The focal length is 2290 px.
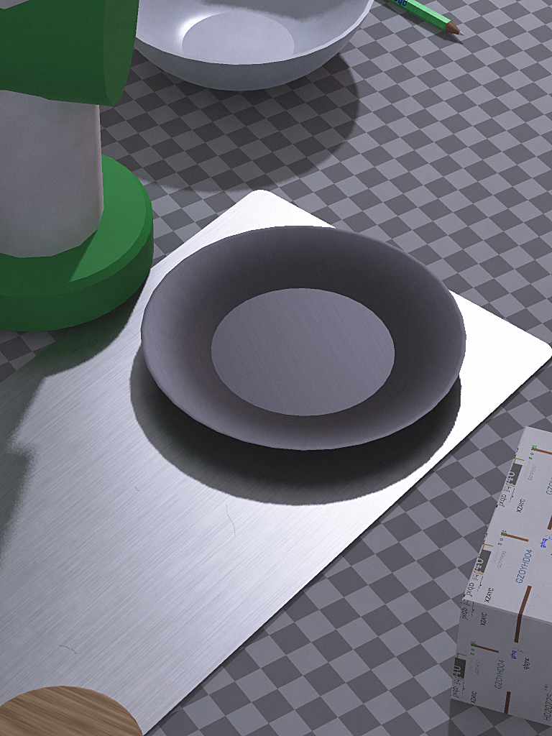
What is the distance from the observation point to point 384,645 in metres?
1.177

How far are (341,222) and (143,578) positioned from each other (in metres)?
0.310

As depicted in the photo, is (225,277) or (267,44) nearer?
(225,277)

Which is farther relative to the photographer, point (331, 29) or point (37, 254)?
point (331, 29)

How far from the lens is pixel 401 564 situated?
121.6 centimetres

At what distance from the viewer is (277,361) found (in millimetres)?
1315

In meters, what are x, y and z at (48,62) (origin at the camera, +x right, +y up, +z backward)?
(-0.120, 0.161, -1.210)

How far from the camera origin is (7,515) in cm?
123.2

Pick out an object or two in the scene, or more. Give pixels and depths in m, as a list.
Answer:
- plate [303, 337]: 1.330 m

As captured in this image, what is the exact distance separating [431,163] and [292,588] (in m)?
0.366

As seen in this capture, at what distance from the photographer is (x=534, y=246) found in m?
1.401

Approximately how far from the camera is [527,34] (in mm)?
1556

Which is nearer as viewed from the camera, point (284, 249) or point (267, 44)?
point (284, 249)

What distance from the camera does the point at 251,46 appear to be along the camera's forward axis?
1.534m

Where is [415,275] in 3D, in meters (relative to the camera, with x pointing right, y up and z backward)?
(0.082, 0.054, -1.351)

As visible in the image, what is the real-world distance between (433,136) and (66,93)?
32.2 cm

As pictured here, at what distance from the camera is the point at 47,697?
1.000 metres

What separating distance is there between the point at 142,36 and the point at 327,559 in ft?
1.494
